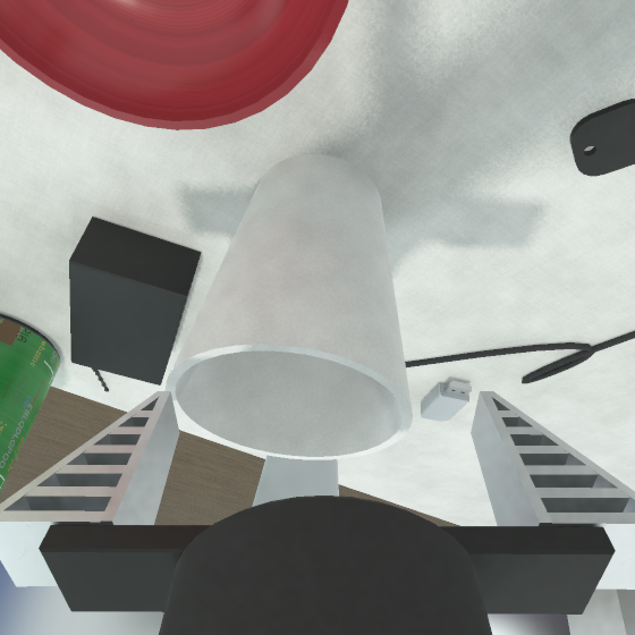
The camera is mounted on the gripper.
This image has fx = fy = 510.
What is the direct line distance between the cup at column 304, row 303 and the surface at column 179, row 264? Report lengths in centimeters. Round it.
11 cm
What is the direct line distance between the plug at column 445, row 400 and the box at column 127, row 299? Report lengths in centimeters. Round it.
19 cm
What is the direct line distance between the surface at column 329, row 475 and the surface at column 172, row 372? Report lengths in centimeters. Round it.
23 cm
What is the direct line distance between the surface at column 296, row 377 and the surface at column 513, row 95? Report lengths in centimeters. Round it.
13 cm
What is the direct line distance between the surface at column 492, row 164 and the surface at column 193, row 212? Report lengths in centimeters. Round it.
12 cm
